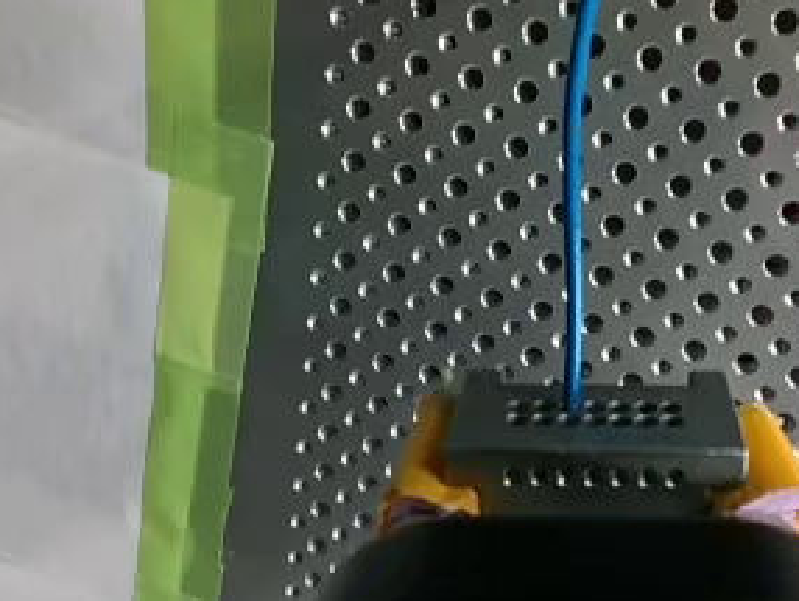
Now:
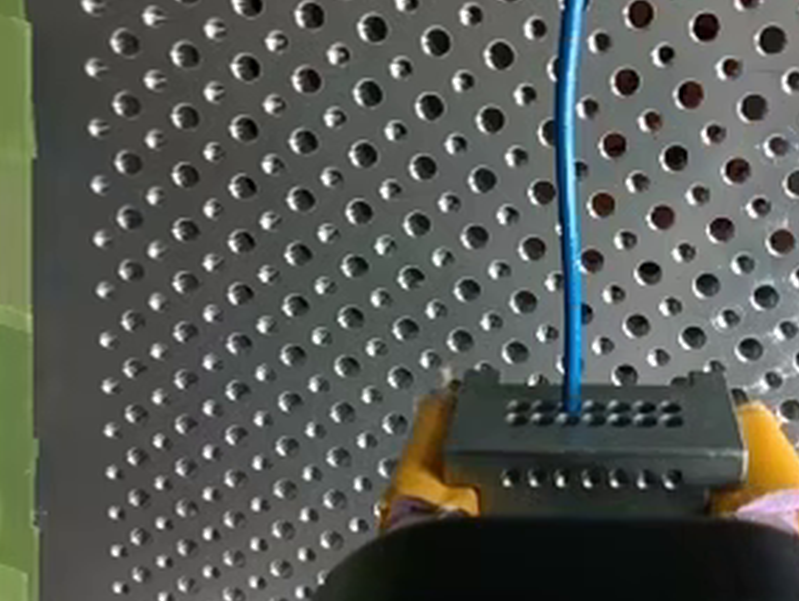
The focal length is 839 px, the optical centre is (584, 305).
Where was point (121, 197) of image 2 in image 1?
[335, 288]
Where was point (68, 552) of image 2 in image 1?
[247, 589]
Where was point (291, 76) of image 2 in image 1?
[495, 196]
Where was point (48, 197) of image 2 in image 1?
[272, 284]
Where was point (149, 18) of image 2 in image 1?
[377, 142]
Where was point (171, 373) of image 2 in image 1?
[360, 439]
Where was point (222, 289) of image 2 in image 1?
[413, 370]
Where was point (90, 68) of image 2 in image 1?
[321, 180]
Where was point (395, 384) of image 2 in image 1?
hidden
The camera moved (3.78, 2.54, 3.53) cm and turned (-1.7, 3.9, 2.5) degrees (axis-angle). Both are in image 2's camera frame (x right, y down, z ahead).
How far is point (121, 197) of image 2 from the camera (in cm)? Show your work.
Same point in image 1: (335, 288)
Lens distortion: small
Without the rotation = (335, 288) rotated by (1.7, -3.9, -2.5) degrees = (270, 275)
Parallax in x = 270 - 121 = 149 px
Pixels from centre = 270 - 584 = -314 px
Depth = (focal length * move right - pixels from centre * move ahead) / parallax = (839 * 3.78 - (-314) * 3.53) / 149 = (3171.42 - (-1108.42)) / 149 = 4279.84 / 149 = 28.7 cm
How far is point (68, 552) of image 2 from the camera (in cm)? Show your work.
Same point in image 1: (247, 589)
Lens distortion: small
Without the rotation = (247, 589) rotated by (1.7, -3.9, -2.5) degrees = (195, 585)
Parallax in x = 195 - 68 = 127 px
Pixels from centre = 195 - 584 = -389 px
Depth = (focal length * move right - pixels from centre * move ahead) / parallax = (839 * 3.78 - (-389) * 3.53) / 127 = (3171.42 - (-1373.17)) / 127 = 4544.59 / 127 = 35.8 cm
